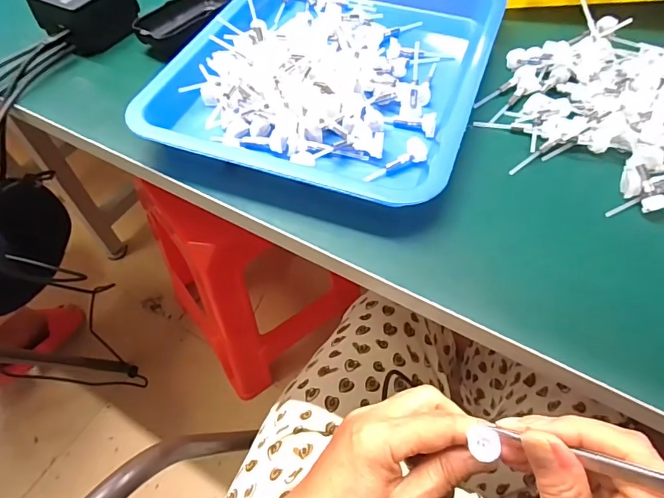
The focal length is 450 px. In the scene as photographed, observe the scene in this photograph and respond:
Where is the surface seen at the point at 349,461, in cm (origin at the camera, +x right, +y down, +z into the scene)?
(0.9, 11.2, 23.5)

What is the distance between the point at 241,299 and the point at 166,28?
17.28 inches

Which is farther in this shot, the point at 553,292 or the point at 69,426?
the point at 69,426

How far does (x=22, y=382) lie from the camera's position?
3.393ft

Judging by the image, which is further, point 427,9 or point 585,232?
point 427,9

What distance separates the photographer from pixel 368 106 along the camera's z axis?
391 mm

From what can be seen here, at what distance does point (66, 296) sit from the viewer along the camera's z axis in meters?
1.145

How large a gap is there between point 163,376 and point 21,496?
34.7 centimetres

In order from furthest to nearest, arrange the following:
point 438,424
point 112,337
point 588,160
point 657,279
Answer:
point 112,337, point 588,160, point 657,279, point 438,424

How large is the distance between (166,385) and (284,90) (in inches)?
35.91

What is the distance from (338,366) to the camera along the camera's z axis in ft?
1.657

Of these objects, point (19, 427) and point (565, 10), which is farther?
point (19, 427)

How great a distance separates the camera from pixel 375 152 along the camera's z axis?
1.192 ft

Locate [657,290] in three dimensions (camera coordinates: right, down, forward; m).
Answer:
(0.218, 0.028, 0.301)

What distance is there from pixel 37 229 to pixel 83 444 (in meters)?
0.495

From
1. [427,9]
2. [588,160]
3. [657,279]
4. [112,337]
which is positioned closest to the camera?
[657,279]

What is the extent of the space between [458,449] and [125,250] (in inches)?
46.76

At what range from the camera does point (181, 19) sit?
0.494 metres

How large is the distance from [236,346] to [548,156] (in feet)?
2.180

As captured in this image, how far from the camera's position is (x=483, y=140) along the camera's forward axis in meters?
0.379

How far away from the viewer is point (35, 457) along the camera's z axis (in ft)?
3.182

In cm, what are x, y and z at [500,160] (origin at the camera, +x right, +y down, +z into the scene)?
(13.7, -7.1, 36.6)

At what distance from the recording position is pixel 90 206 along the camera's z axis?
113.1cm
